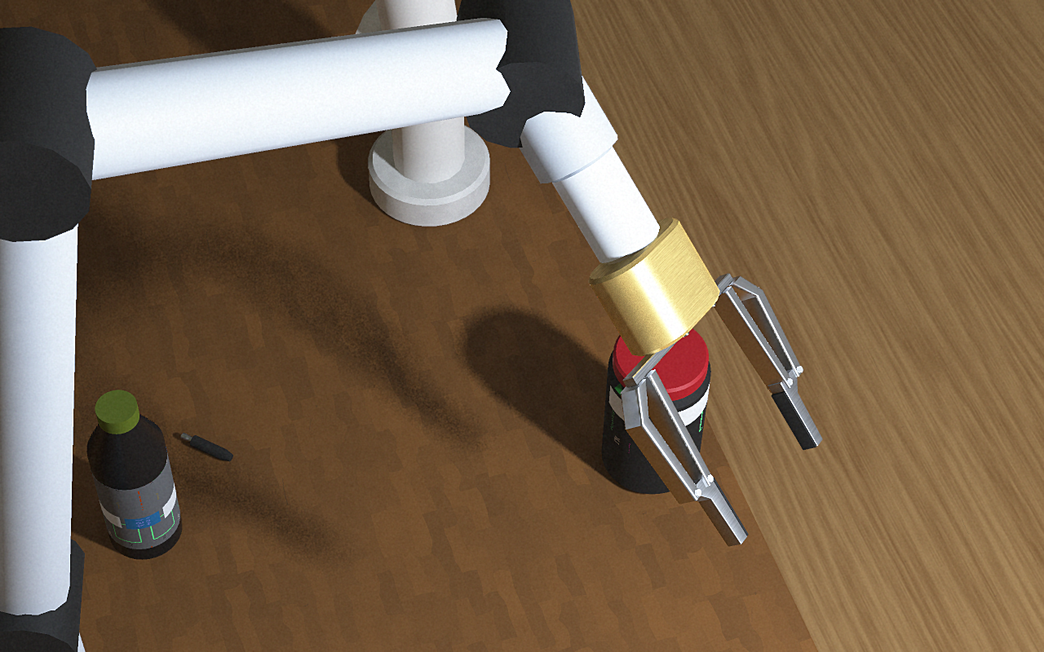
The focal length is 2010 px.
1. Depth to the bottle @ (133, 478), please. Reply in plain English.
The distance between the lens and the bottle @ (133, 478) is 1.47 meters.
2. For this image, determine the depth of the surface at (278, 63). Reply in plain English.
From the viewpoint of this photo, the surface at (278, 63) is 1.06 meters away.
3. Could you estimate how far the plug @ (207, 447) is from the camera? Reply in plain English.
The plug @ (207, 447) appears at a camera distance of 1.61 meters.
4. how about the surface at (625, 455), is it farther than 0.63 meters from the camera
Yes.
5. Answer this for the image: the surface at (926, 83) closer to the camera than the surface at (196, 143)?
No.
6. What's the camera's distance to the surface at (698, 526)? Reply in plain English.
From where the picture was taken, the surface at (698, 526) is about 1.58 meters away.
